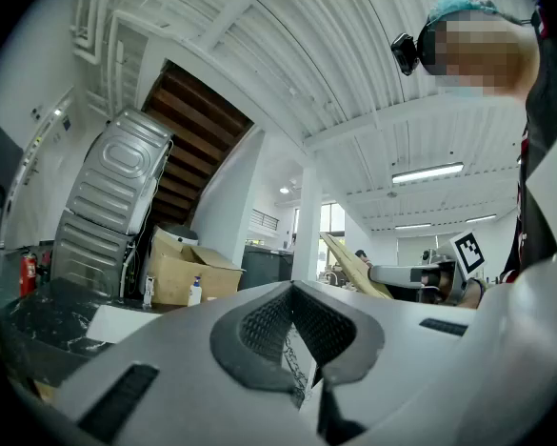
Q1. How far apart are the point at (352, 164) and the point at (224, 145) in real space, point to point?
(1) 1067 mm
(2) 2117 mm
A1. (2) 2117 mm

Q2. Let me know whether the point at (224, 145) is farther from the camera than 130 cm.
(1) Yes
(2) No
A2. (1) Yes

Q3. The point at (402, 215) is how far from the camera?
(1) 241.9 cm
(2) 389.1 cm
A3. (2) 389.1 cm

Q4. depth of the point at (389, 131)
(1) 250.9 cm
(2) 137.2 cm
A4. (2) 137.2 cm

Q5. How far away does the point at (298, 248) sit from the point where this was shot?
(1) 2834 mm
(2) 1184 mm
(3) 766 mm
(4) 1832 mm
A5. (4) 1832 mm

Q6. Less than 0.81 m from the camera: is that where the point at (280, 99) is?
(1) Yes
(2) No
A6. (2) No

